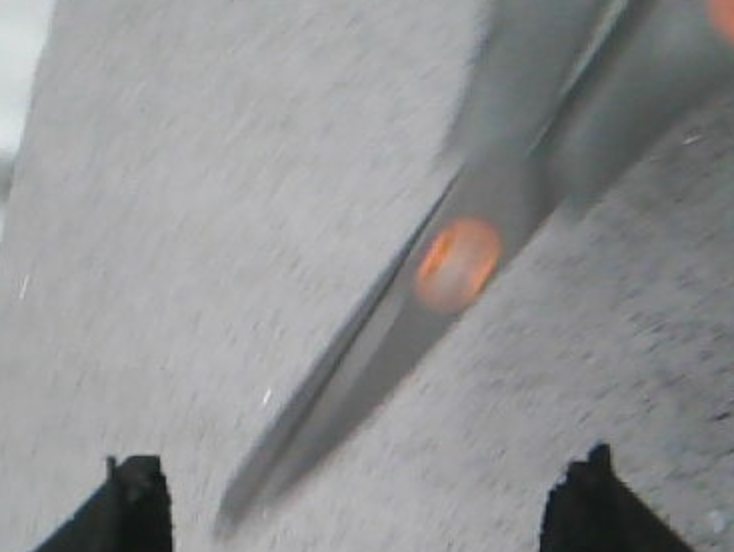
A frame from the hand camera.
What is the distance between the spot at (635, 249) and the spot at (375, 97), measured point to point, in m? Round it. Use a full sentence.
The straight-line distance between the spot at (635, 249) and the spot at (375, 97) is 0.13m.
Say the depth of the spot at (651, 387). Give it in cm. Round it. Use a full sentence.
The camera sees the spot at (651, 387) at a depth of 34cm.
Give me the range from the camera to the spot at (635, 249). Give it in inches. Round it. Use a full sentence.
The distance between the lens and the spot at (635, 249) is 14in.
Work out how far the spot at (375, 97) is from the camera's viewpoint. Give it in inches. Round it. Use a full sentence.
In this image, the depth of the spot at (375, 97) is roughly 16in.
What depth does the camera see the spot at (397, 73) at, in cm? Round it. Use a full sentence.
Looking through the camera, the spot at (397, 73) is about 41cm away.
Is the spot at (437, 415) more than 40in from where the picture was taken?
No
